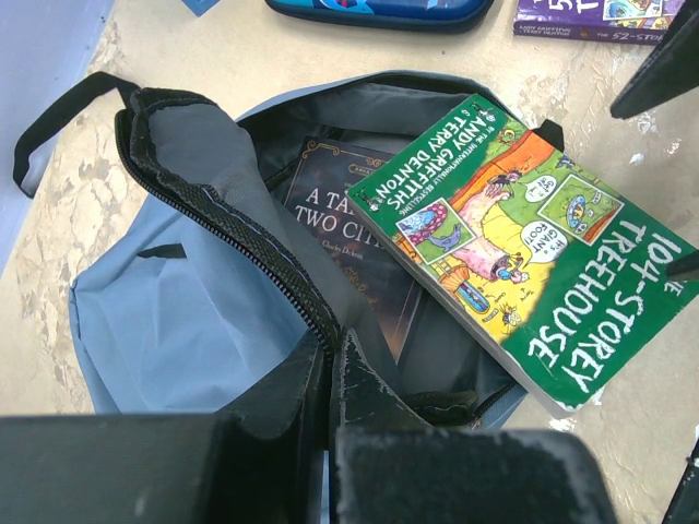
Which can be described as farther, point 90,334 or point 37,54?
point 37,54

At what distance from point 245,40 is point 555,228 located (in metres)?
0.369

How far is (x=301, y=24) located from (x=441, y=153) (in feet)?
0.769

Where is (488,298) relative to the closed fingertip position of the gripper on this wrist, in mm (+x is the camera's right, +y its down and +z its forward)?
(89, -4, 111)

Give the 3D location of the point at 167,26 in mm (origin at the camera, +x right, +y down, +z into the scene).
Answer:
(-215, -272, 479)

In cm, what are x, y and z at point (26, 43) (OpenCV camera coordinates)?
(-37.4, -25.2, 47.8)

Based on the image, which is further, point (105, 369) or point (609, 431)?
point (105, 369)

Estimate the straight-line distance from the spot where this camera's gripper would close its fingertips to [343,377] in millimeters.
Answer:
52

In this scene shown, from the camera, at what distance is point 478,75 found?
370mm

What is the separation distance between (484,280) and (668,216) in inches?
6.74

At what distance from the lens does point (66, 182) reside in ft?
1.641

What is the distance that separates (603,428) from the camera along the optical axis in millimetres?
315

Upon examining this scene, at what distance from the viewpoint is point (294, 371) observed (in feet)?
0.325

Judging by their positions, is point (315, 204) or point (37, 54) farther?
point (37, 54)

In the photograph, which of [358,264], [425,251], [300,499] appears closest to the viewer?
[300,499]

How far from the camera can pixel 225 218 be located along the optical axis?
13.6 cm

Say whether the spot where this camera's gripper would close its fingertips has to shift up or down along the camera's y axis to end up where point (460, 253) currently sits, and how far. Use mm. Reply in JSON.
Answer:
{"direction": "up", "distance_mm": 32}

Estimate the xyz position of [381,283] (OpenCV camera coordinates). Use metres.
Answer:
(0.020, 0.014, 0.338)

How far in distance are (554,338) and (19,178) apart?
2.014ft

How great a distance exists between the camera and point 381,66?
0.397 meters

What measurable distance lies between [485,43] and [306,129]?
17.5 centimetres

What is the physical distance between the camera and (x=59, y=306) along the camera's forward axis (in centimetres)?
48.4

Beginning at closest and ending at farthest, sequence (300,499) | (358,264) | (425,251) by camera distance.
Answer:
(300,499)
(425,251)
(358,264)

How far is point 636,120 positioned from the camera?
33.0cm

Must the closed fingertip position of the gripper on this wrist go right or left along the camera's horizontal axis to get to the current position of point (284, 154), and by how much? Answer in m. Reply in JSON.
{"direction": "left", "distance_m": 0.058}

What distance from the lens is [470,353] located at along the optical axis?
32.7 cm

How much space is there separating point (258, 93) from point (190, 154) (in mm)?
295
